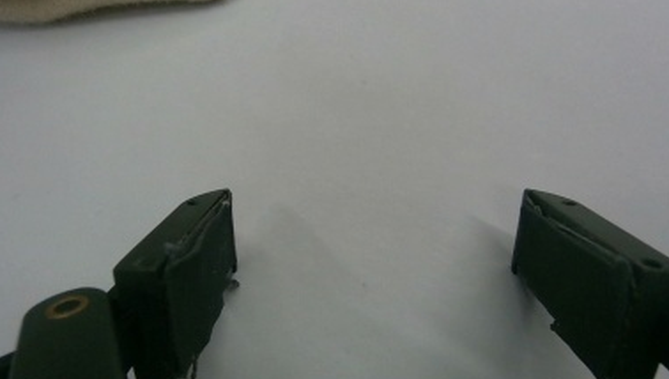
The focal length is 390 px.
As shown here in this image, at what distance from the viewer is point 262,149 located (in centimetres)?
12.3

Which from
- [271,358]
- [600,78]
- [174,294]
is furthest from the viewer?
[600,78]

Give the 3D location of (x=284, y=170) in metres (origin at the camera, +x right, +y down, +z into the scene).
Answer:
(-0.015, -0.006, 0.119)

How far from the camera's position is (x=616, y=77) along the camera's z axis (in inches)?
5.42

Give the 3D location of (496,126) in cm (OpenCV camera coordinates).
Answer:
(5.4, -2.1, 12.7)

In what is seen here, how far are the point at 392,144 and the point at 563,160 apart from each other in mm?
54

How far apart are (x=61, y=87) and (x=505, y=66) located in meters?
0.161

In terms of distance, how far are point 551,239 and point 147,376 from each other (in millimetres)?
77

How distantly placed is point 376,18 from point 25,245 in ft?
0.463

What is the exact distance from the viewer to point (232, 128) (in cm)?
12.8

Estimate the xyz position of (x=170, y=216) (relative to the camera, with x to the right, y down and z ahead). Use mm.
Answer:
(-32, 5, 76)

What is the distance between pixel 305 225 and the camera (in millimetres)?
110

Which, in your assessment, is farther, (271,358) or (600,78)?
(600,78)

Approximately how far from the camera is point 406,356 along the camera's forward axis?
0.304 ft

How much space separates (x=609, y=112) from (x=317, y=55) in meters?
0.105

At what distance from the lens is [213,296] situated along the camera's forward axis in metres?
0.076

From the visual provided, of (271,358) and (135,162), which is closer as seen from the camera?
(271,358)

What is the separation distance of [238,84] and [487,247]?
9.9cm

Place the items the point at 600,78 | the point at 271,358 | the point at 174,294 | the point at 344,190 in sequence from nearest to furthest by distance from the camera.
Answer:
the point at 174,294
the point at 271,358
the point at 344,190
the point at 600,78

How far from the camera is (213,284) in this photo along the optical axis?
76 millimetres

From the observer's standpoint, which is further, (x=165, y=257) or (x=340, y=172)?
(x=340, y=172)

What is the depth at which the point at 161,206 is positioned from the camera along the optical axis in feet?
0.374

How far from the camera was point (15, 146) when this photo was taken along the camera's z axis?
0.413 feet
